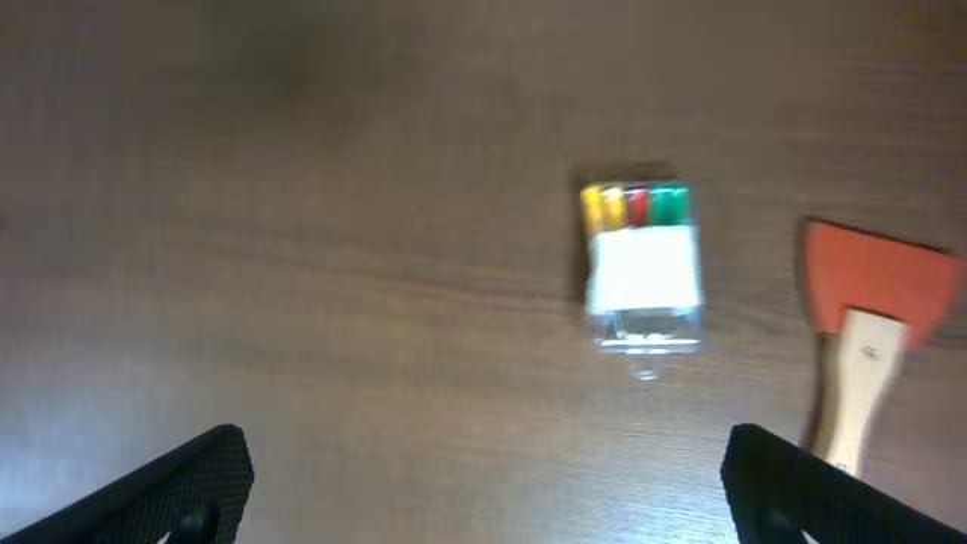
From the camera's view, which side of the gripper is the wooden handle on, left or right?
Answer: Right.
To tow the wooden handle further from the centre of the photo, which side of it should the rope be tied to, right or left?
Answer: Right.
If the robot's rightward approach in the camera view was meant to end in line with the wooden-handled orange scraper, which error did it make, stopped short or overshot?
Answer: Stopped short.
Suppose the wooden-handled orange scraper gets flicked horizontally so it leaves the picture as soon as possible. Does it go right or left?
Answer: Right.
